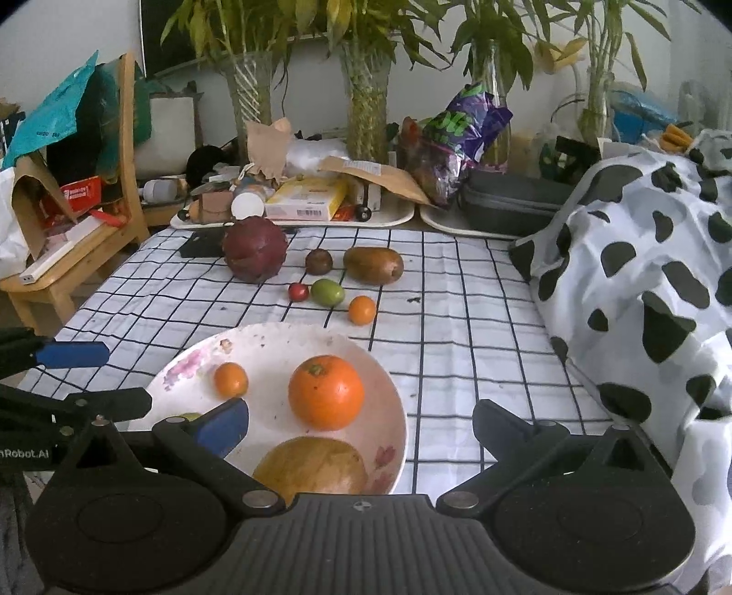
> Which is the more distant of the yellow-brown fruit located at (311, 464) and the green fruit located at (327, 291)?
the green fruit
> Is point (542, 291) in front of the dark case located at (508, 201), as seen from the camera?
yes
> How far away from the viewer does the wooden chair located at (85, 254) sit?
61.9 cm
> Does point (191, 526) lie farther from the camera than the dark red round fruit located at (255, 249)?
no
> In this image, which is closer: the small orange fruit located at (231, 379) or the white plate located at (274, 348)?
the small orange fruit
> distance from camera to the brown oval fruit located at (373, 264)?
36.3 cm
